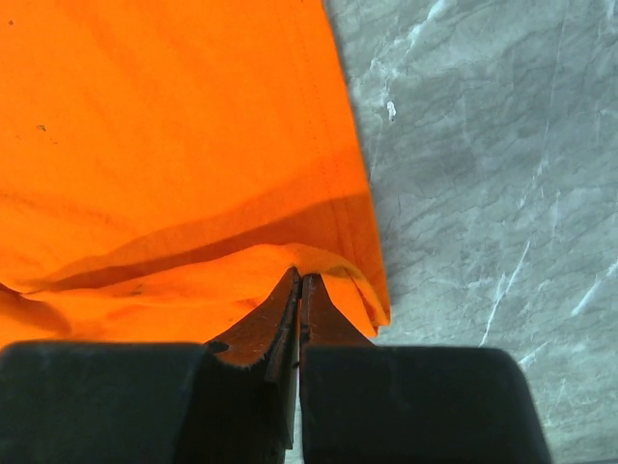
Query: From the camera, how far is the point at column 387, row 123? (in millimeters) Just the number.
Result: 175
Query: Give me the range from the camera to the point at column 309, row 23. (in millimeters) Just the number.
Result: 157
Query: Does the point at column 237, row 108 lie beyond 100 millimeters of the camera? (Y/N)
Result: Y
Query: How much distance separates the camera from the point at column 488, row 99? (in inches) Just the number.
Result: 6.6
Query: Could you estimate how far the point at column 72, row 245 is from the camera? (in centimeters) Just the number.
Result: 21.7
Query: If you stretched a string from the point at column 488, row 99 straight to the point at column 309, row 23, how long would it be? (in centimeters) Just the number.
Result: 8.4
